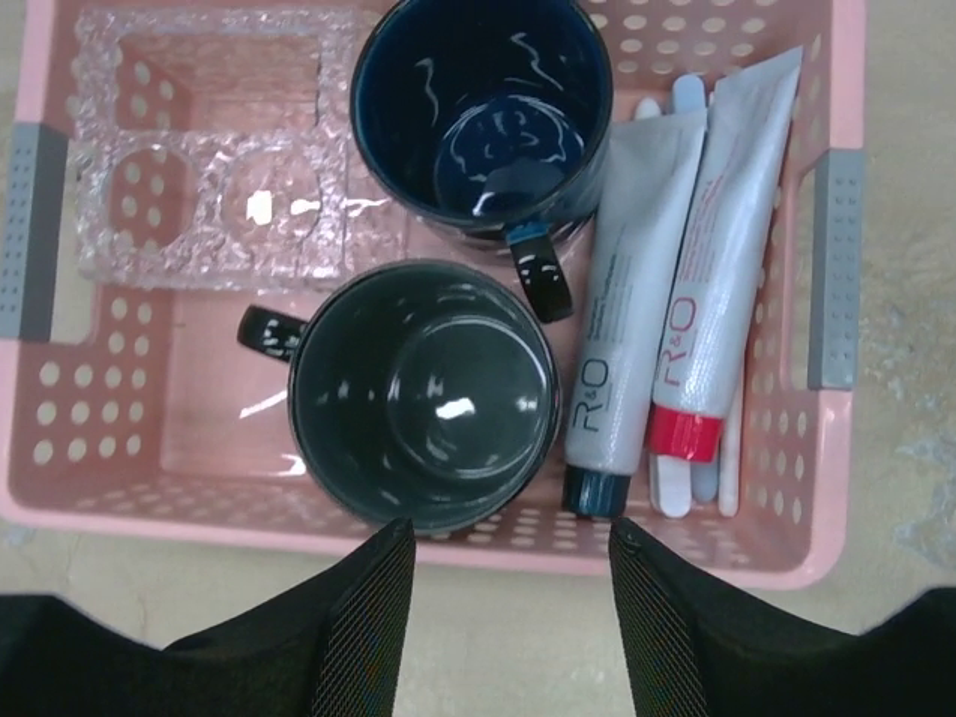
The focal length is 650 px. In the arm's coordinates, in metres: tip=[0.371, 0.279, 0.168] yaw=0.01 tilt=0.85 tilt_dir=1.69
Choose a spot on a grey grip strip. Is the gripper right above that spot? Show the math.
Grey grip strip: pixel (39, 143)
Going straight down, the gripper lands at: (553, 482)
Offset right in the picture ≈ -0.181 m
Offset up in the picture ≈ 0.128 m
Picture right, in the arm's axes = (cos(yaw), sin(yaw)) = (cos(0.01), sin(0.01)) = (1.000, 0.010)
Picture up, in the arm's axes = (-sin(yaw), cos(yaw)) = (-0.010, 1.000)
Move = offset right * picture right + offset up * picture up = -0.181 * (1.000, 0.010) + 0.128 * (-0.010, 1.000) = (-0.182, 0.126) m
Target = tip + move = (0.371, 0.279) + (-0.182, 0.126) = (0.189, 0.405) m
Length of the move = sqrt((-0.182)^2 + 0.126^2) = 0.221 m
Lined up (within 0.02 m)? 0.221 >= 0.02, so no
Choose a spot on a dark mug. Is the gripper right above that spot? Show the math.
Dark mug: pixel (423, 375)
Going straight down, the gripper lands at: (553, 482)
Offset right in the picture ≈ -0.057 m
Offset up in the picture ≈ 0.048 m
Picture right, in the arm's axes = (cos(yaw), sin(yaw)) = (cos(0.01), sin(0.01)) = (1.000, 0.010)
Picture up, in the arm's axes = (-sin(yaw), cos(yaw)) = (-0.010, 1.000)
Move = offset right * picture right + offset up * picture up = -0.057 * (1.000, 0.010) + 0.048 * (-0.010, 1.000) = (-0.057, 0.047) m
Target = tip + move = (0.371, 0.279) + (-0.057, 0.047) = (0.314, 0.326) m
Length of the move = sqrt((-0.057)^2 + 0.047^2) = 0.074 m
Lined up (within 0.02 m)? 0.074 >= 0.02, so no
